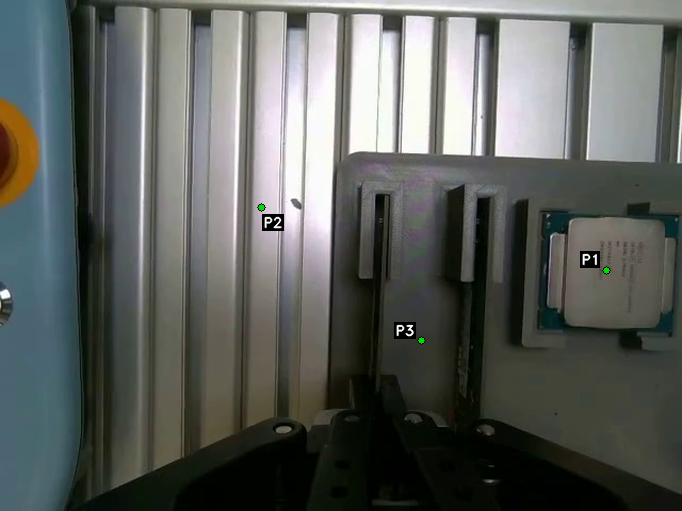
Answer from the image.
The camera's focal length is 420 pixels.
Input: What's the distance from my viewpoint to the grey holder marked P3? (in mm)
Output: 173 millimetres
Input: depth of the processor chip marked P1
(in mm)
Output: 158 millimetres
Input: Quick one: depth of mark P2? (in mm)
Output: 177 millimetres
